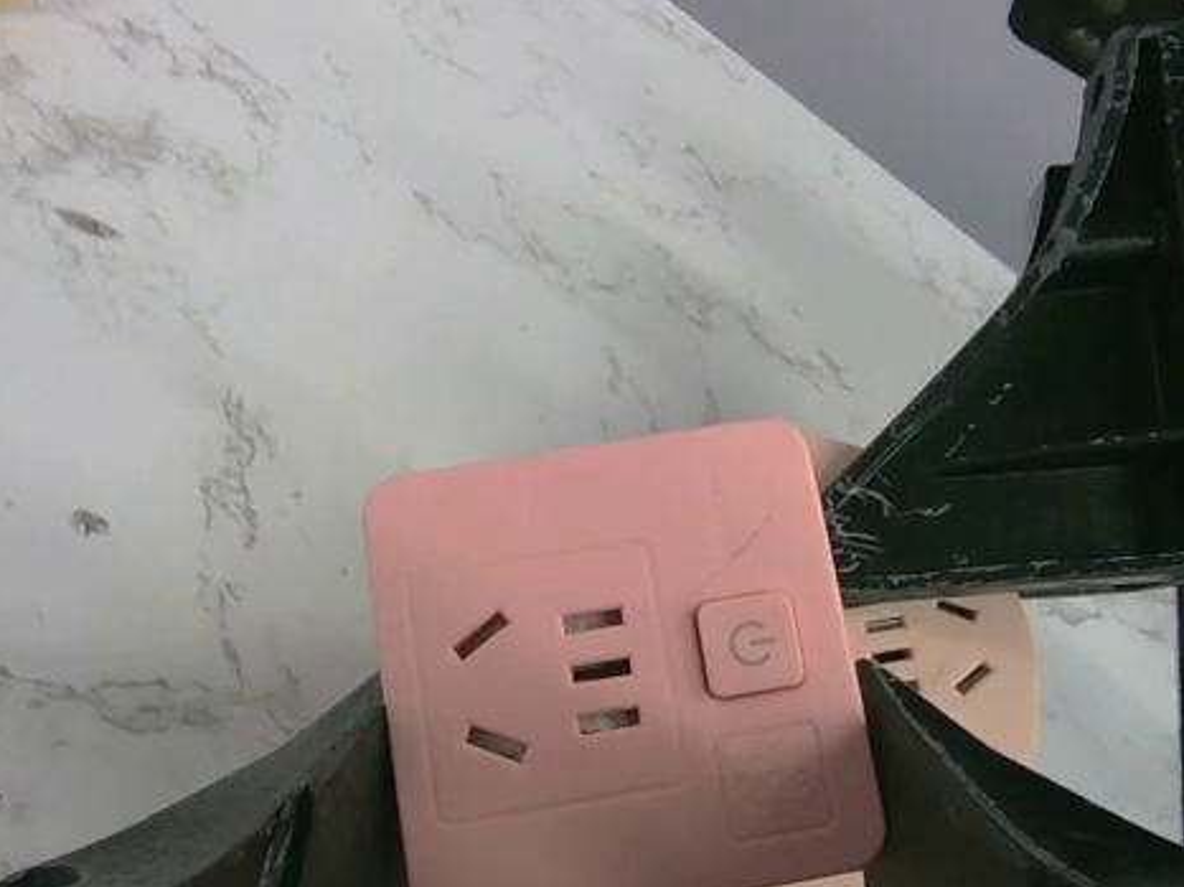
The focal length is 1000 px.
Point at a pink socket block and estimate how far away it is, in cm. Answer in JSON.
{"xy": [621, 669], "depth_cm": 12.2}
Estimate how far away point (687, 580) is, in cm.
12.3
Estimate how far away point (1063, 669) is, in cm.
33.3
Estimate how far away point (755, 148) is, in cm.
39.5
